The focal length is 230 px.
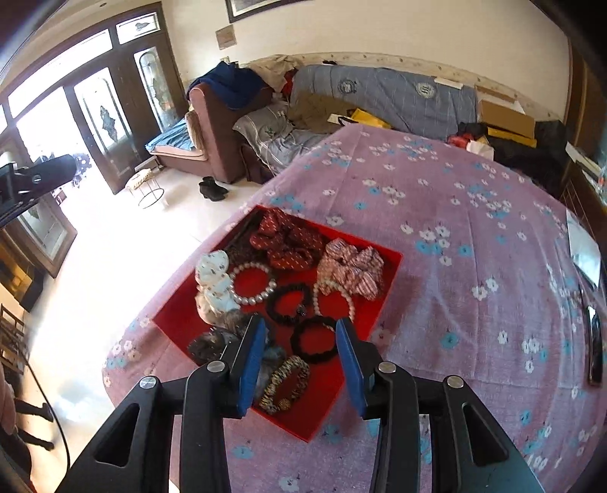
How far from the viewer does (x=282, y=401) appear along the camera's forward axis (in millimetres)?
203

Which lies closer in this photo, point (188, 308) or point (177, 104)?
point (188, 308)

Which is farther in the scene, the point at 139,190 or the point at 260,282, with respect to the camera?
the point at 139,190

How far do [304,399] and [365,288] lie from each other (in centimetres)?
13.9

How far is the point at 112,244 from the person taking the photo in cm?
170.7

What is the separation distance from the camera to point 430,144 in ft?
1.72

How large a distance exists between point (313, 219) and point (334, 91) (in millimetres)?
1596

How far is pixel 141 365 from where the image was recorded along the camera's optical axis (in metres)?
0.24

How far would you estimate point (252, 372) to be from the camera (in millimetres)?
83

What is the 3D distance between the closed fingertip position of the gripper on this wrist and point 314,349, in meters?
0.13

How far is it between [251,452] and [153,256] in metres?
1.72

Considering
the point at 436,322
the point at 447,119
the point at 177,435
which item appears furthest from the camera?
the point at 447,119

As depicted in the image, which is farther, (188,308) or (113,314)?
(113,314)

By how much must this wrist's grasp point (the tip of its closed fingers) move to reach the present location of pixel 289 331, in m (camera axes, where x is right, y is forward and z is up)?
(-0.013, 0.130, -0.043)

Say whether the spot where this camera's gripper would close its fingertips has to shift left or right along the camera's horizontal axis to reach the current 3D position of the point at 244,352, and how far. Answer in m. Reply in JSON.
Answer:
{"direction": "left", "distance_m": 0.023}

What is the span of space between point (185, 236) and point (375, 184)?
1.54 meters

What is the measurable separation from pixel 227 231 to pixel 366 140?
0.44 metres

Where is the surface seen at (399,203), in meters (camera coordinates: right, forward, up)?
(0.178, 0.380, 0.104)

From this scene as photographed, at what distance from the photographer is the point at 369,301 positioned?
0.873 ft

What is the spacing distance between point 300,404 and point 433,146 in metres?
0.68

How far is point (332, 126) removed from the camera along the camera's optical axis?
1379 mm

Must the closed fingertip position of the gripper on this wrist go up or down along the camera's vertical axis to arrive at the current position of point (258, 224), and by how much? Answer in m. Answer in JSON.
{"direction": "up", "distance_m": 0.089}

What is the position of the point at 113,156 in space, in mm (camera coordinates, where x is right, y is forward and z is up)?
(-2554, 2172, 1447)

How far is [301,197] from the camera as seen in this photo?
0.41m

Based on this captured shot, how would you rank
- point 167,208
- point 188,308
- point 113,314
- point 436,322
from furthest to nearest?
point 167,208
point 113,314
point 188,308
point 436,322

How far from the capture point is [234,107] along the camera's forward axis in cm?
140.2

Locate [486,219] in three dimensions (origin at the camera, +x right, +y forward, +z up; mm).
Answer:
(357, 334, 80)
